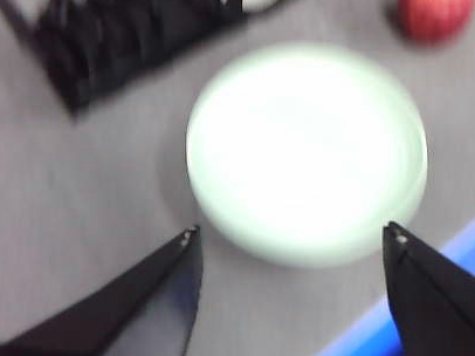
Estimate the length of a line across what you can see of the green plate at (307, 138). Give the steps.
True size ≈ 19.8 cm
Opposite edges: (187, 155), (426, 155)
Apparent size = 426 − 187 = 239 px
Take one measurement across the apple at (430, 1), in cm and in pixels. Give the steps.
True size ≈ 6.9 cm
Opposite edges: (399, 1), (474, 1)
Apparent size = 474 − 399 = 75 px
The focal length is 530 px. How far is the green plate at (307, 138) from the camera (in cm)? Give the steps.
Depth = focal length × true size ÷ apparent size = 530 × 19.8 ÷ 239 = 43.9 cm
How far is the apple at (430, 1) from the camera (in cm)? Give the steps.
Depth = focal length × true size ÷ apparent size = 530 × 6.9 ÷ 75 = 48.8 cm
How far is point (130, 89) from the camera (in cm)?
49.4
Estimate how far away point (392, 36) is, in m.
0.534
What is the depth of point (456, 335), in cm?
9.1
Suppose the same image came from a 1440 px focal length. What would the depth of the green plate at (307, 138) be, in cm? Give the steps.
Depth = focal length × true size ÷ apparent size = 1440 × 19.8 ÷ 239 = 119.3 cm
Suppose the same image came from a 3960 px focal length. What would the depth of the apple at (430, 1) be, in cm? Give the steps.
Depth = focal length × true size ÷ apparent size = 3960 × 6.9 ÷ 75 = 364.3 cm
